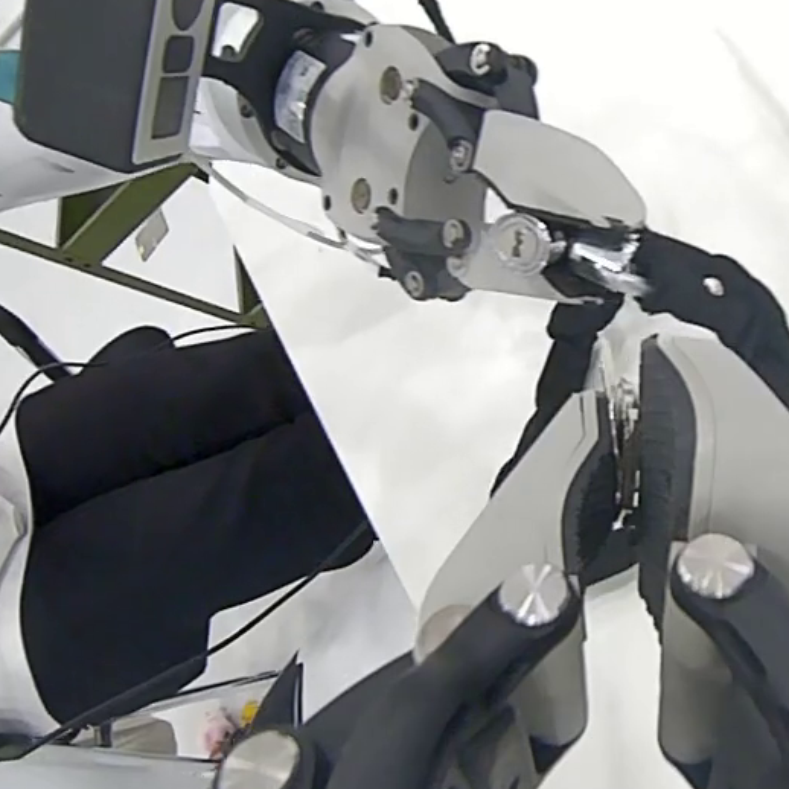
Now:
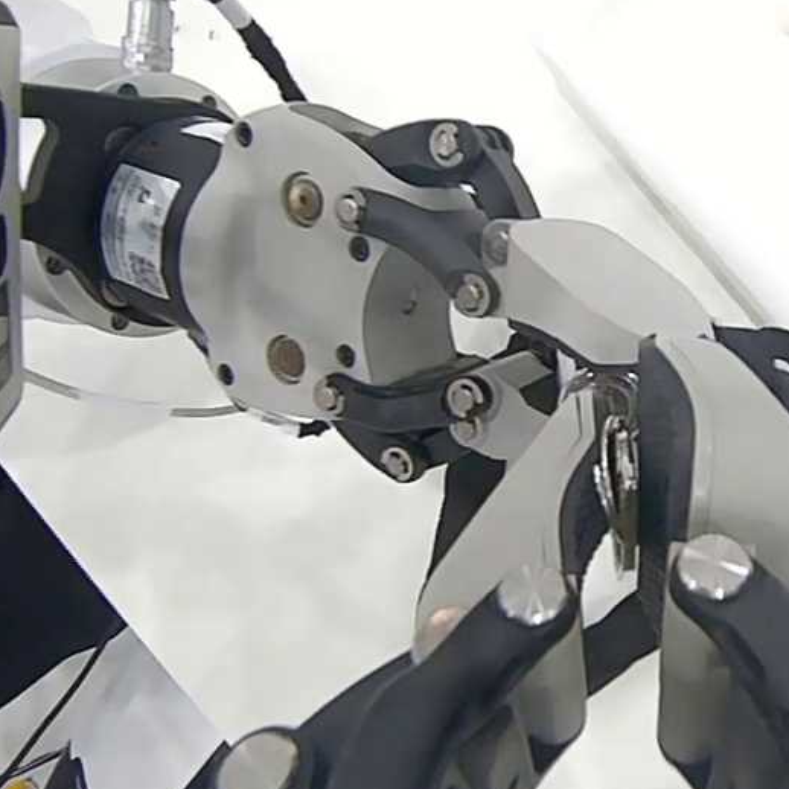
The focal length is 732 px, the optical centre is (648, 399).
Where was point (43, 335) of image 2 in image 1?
[340, 271]
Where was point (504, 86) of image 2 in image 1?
[689, 70]
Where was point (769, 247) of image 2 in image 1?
out of view
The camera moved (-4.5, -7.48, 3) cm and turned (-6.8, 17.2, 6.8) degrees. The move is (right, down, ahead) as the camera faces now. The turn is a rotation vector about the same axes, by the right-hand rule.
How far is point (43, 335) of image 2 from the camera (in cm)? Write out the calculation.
In image 1: (340, 271)
Lens distortion: too large to triangulate
Depth ≈ 37.7 cm
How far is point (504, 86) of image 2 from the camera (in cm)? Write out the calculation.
In image 1: (689, 70)
Lens distortion: small
Corrected for the turn = (689, 70) rotated by (6.8, -17.2, -6.8) degrees = (411, -46)
Disparity in y = -46 - 86 = -132 px
Pixels from centre = -46 - 399 = -445 px
Depth = (focal length · move down - pixels from centre · move ahead) / disparity = (732 · (-7.48) - (-445) · 3) / (-132) = (-5475.36 - (-1335)) / (-132) = -4140.36 / (-132) = 31.4 cm
